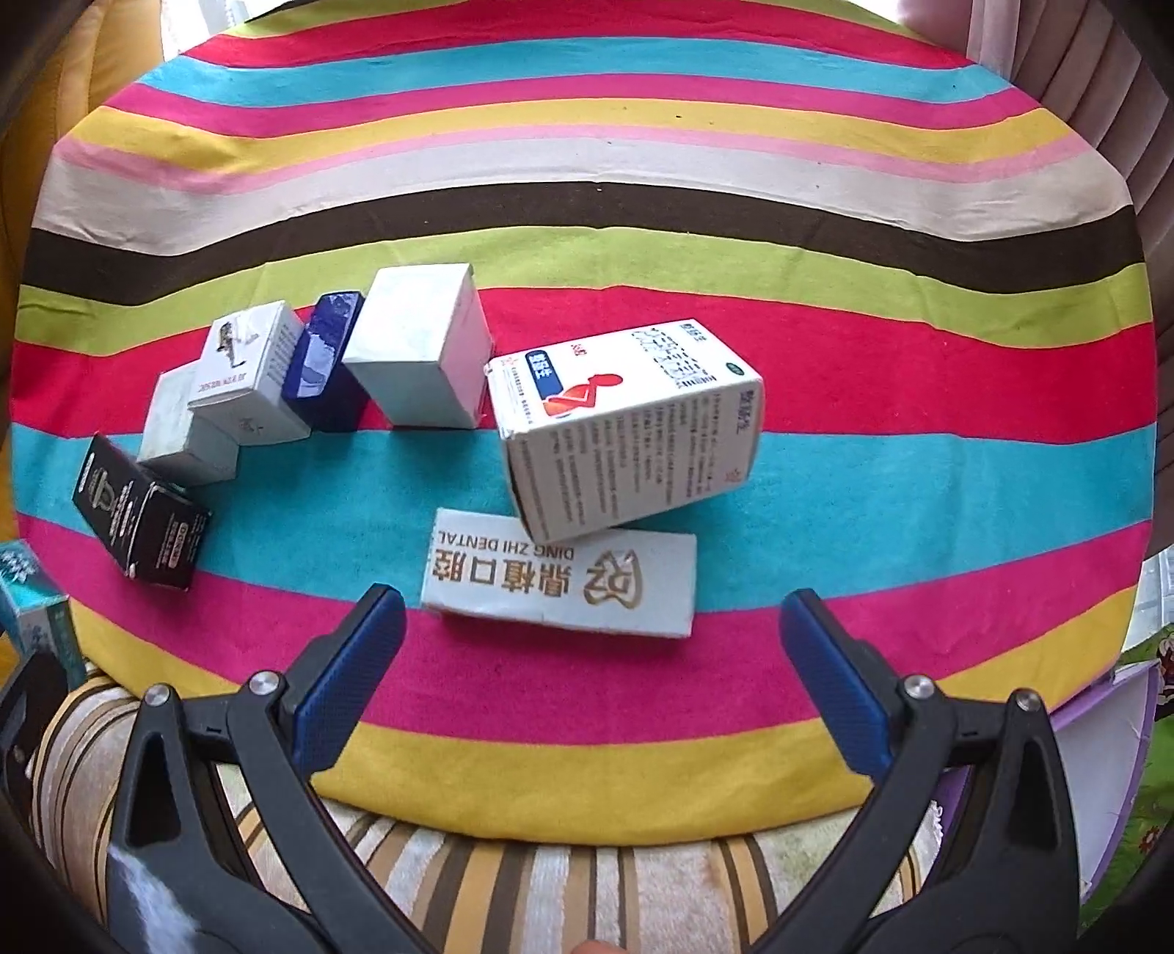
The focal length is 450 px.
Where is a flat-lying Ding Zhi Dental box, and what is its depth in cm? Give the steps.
Pixel: (560, 579)
Opposite edges: (426, 561), (696, 589)
Size in pixels = √((696 − 426)² + (589 − 561)²) = 271 px
Physical size ≈ 7.8 cm
Distance = focal length × physical size ÷ size in pixels = 450 × 7.8 ÷ 271 = 13.0 cm
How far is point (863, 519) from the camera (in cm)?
14.8
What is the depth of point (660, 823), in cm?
10.9
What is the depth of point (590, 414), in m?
0.102
